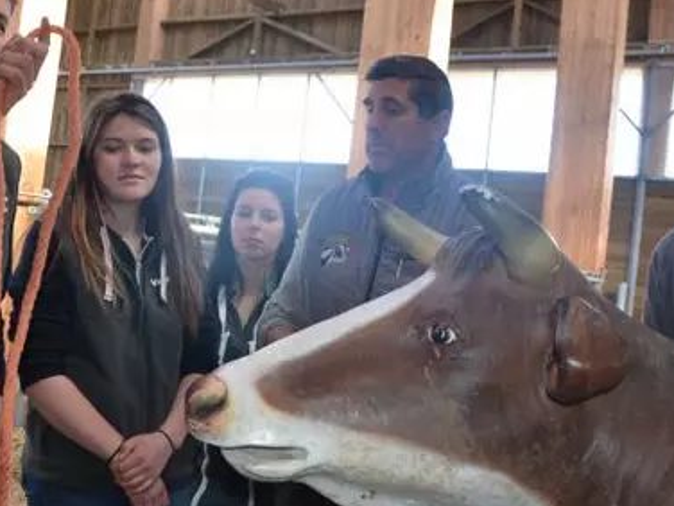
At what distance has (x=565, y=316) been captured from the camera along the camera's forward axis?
1.34 meters

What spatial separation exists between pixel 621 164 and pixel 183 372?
10.5 m

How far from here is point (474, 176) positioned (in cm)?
1300

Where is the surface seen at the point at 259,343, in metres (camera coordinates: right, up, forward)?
(-0.18, -0.21, 2.26)

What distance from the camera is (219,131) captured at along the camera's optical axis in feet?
50.0

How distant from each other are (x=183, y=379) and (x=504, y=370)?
99cm

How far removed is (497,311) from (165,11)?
1575 centimetres

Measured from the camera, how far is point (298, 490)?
2049 mm

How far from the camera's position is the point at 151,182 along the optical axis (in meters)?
2.17

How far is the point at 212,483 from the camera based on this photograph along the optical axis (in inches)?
109

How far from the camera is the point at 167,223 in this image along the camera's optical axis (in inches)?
86.9

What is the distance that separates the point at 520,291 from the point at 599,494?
0.96 feet

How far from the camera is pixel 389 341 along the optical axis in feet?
4.67

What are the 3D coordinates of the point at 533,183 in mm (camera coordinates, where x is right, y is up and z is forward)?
(2467, 888, 12632)

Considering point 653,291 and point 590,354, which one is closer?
point 590,354

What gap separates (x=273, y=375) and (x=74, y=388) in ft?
2.47

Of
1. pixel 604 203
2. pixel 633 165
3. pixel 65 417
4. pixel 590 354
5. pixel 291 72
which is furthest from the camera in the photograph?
pixel 291 72

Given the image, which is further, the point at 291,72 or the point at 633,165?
the point at 291,72

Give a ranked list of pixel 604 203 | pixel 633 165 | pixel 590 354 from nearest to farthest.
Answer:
1. pixel 590 354
2. pixel 604 203
3. pixel 633 165

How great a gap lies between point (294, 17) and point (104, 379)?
1377 cm

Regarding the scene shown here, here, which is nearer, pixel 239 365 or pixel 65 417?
pixel 239 365

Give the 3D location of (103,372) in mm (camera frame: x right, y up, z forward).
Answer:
(-499, -255, 2026)

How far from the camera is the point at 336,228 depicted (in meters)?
2.29
